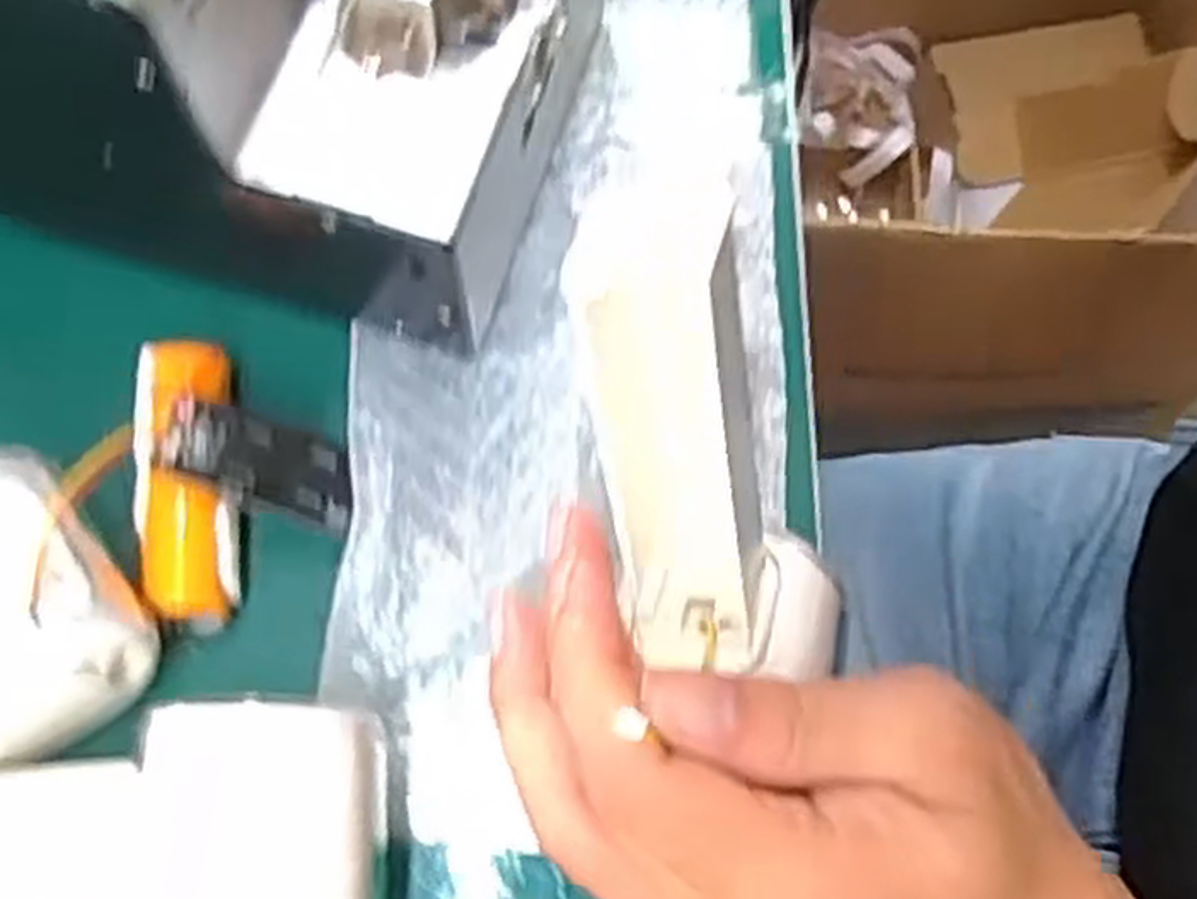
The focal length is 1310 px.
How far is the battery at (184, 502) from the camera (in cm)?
34.5
